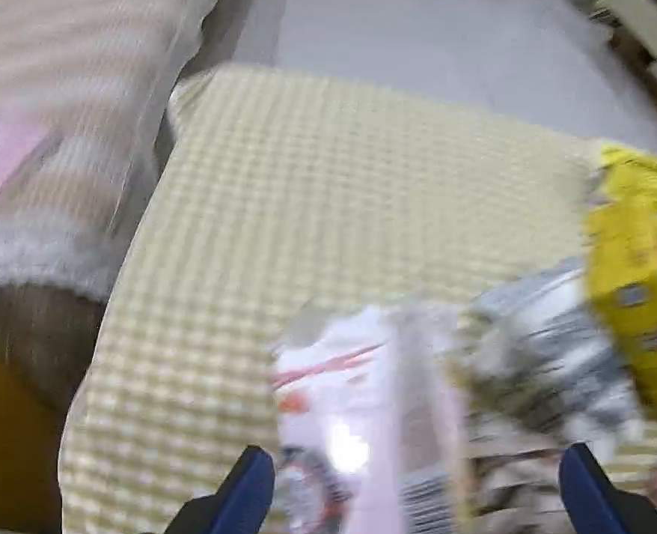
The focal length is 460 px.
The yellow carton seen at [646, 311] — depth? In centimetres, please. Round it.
About 15 centimetres.
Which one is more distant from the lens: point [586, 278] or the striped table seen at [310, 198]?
The striped table seen at [310, 198].
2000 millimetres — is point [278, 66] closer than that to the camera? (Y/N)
Y.
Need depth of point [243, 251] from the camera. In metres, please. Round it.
About 0.25 metres.
